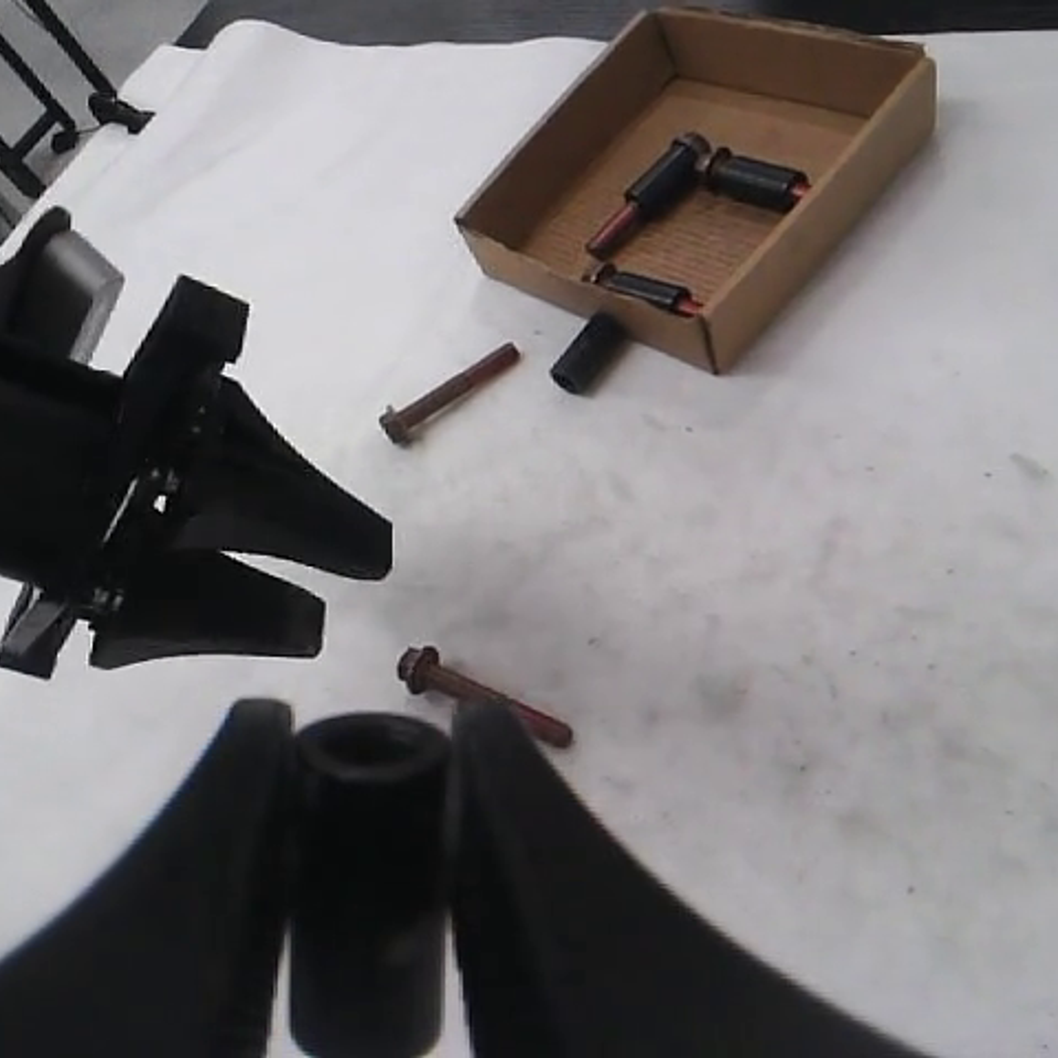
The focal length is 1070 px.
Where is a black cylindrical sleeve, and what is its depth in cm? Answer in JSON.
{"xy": [369, 882], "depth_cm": 10.4}
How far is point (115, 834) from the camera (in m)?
0.47
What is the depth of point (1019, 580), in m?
0.36
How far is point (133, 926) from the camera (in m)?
0.07
